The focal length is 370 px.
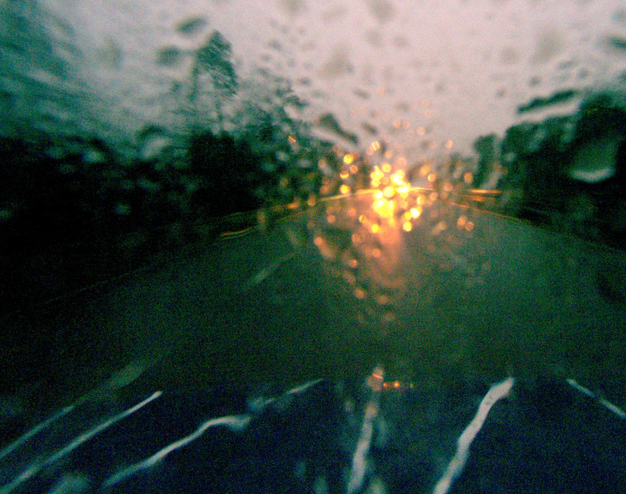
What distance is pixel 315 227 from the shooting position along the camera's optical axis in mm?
16259

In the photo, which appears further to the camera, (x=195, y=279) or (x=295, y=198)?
(x=295, y=198)

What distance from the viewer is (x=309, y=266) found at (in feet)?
27.4

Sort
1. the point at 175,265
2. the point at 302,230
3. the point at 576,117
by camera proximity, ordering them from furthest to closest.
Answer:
1. the point at 576,117
2. the point at 302,230
3. the point at 175,265

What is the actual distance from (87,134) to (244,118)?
77.9 feet

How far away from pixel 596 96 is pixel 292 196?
3854cm

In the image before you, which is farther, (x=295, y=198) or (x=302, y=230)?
(x=295, y=198)

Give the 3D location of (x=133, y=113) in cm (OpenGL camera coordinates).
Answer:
(-1251, 956, -2810)

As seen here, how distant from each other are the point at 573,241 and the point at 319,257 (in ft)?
24.1

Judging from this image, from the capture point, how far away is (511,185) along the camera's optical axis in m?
64.3

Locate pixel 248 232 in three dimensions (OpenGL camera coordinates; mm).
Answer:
(-2663, 689, -16864)

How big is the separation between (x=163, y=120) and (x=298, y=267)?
25448 mm

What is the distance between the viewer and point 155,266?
10474 mm

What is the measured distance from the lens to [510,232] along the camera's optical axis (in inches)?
448

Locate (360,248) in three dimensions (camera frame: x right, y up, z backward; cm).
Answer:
(130, -5, -999)

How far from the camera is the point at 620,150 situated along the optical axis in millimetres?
31745

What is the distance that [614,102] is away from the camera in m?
33.9

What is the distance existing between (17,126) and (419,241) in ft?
55.9

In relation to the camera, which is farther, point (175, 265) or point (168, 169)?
point (168, 169)

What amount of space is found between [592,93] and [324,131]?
49.4 metres

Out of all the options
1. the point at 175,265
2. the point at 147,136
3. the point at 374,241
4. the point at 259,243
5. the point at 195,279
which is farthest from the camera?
the point at 147,136

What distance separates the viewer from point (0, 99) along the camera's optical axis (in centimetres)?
1496

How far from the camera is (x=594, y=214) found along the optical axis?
953cm
